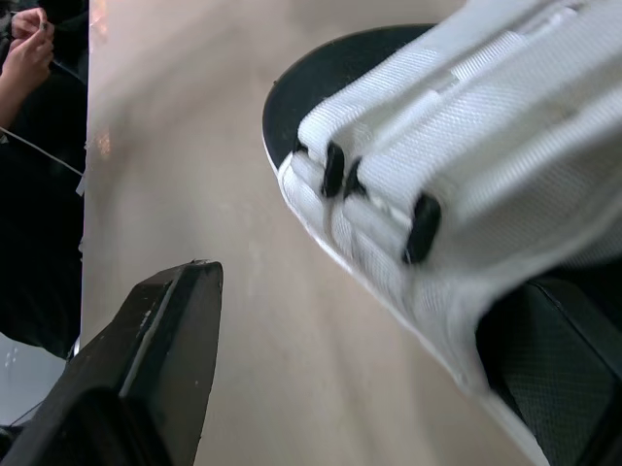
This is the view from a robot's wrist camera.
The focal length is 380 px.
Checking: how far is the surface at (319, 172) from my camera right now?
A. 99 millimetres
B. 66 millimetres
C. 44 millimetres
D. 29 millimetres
A. 99 millimetres
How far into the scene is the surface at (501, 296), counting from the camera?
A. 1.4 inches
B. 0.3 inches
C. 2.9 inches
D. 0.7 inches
C. 2.9 inches
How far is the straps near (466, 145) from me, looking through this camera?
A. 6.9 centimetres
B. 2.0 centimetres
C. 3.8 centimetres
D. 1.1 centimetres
A. 6.9 centimetres
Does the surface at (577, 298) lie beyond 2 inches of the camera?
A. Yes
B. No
A. Yes
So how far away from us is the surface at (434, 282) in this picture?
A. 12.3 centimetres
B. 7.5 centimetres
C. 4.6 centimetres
B. 7.5 centimetres
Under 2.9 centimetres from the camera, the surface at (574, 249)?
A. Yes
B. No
B. No
